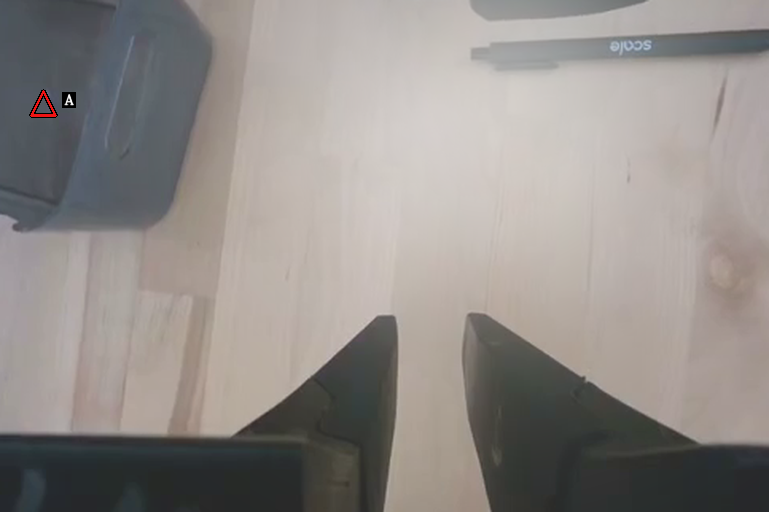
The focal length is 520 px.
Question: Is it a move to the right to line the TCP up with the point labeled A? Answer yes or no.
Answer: No.

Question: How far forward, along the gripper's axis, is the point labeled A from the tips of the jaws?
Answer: 0.210 m.

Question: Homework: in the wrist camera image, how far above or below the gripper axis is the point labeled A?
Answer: Up: 0.035 m.

